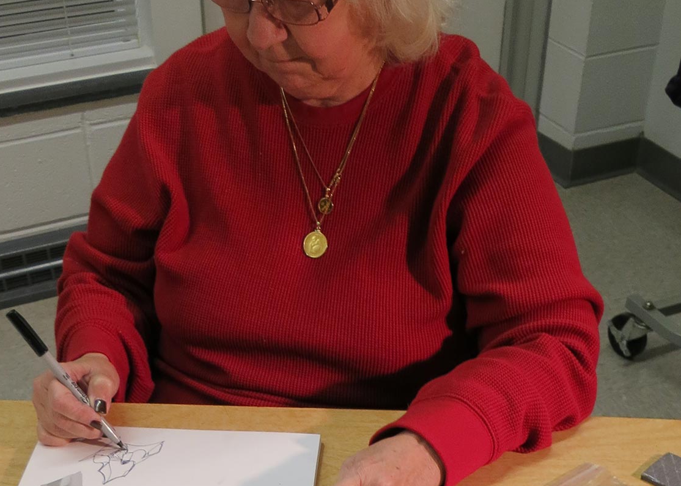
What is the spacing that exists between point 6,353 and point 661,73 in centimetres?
208

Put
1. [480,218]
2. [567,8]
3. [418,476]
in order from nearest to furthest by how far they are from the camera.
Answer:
1. [418,476]
2. [480,218]
3. [567,8]

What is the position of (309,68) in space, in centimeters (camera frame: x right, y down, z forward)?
(-4, -20, 108)

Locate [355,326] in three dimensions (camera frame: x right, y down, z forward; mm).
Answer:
(17, 98, 1116)

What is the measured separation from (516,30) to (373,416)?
2206 mm

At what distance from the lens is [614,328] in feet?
7.70

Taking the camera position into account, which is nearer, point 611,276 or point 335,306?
point 335,306

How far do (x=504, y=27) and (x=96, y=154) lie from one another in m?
1.35

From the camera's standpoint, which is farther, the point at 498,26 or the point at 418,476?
the point at 498,26

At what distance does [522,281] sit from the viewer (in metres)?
1.05

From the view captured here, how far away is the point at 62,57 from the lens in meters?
2.40

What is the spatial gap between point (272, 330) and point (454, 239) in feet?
0.79

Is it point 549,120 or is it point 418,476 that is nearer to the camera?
point 418,476

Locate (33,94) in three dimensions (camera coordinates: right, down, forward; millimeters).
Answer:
(-759, -367, 2321)

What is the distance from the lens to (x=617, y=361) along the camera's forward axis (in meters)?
2.34

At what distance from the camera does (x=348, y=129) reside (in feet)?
3.77

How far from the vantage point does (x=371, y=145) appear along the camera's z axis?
3.75 feet

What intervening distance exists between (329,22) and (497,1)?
6.74 feet

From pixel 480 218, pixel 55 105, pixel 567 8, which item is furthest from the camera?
pixel 567 8

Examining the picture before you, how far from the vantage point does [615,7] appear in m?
2.80

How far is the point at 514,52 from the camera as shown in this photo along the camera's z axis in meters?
3.04

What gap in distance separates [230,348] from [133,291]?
0.58ft

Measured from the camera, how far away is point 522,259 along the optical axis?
105cm
